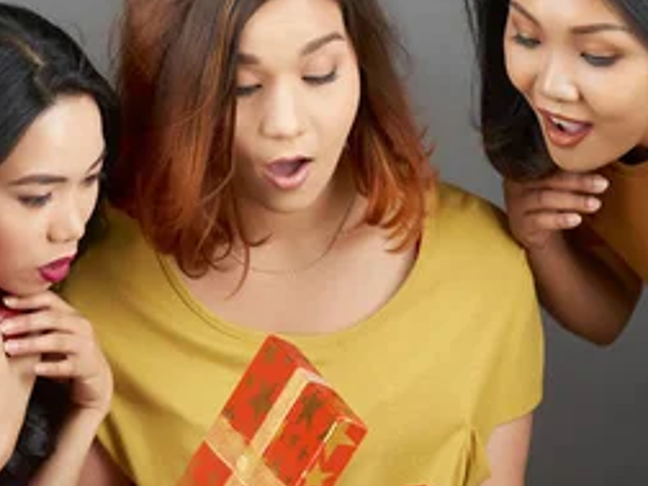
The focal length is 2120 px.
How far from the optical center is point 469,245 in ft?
9.15

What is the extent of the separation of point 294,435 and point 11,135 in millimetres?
460

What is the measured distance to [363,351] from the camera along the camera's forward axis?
2.69 metres

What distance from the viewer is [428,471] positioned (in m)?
2.70

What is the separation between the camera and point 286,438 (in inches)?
88.1

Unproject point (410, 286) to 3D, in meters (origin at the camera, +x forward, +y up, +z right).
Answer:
(2.73, -0.06, 0.11)

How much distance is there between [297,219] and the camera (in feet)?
9.11

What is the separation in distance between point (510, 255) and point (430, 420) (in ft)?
0.87

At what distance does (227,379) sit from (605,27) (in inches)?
25.0

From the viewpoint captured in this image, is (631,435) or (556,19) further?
(631,435)

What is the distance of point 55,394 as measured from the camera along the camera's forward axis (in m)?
2.59

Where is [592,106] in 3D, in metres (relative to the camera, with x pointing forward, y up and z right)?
(2.60, 0.17, 0.33)

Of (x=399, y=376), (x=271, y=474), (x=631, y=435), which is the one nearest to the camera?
(x=271, y=474)

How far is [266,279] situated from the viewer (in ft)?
9.00

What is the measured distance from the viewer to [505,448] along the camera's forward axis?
277 centimetres

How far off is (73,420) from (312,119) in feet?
1.49

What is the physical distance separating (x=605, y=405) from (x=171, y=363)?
4.67 ft

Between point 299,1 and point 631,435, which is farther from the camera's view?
point 631,435

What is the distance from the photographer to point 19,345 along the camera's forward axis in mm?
2417

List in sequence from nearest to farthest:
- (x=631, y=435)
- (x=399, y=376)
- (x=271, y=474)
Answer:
1. (x=271, y=474)
2. (x=399, y=376)
3. (x=631, y=435)

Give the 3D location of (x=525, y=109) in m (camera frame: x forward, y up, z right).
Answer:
(2.81, 0.18, 0.27)

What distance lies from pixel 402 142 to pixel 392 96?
0.06 meters

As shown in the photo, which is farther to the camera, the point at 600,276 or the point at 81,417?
the point at 600,276
